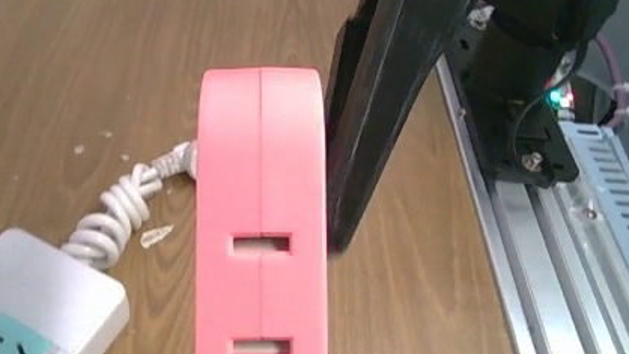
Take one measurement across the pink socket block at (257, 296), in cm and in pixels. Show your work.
Physical span ≈ 1.6 cm
Opposite edges: (196, 296), (325, 296)
Apparent span = 325 − 196 = 129 px
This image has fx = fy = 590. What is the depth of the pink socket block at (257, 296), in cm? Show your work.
Depth = focal length × physical span ÷ apparent span = 590 × 1.6 ÷ 129 = 7.3 cm
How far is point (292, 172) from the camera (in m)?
0.075
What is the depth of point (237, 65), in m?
0.496
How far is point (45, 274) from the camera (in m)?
0.297
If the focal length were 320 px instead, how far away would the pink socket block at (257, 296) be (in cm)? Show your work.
Depth = focal length × physical span ÷ apparent span = 320 × 1.6 ÷ 129 = 4.0 cm
